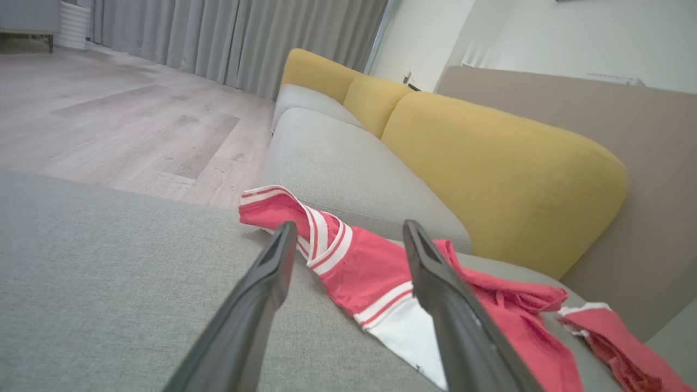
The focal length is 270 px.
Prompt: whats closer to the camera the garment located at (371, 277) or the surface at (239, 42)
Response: the garment located at (371, 277)

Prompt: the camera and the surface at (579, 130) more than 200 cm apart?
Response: no

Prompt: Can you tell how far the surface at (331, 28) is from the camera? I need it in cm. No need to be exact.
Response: approx. 309 cm

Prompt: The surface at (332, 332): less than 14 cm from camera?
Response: no

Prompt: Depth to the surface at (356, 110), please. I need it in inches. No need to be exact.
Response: approx. 84 in

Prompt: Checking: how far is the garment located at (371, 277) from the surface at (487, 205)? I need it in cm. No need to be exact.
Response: approx. 63 cm

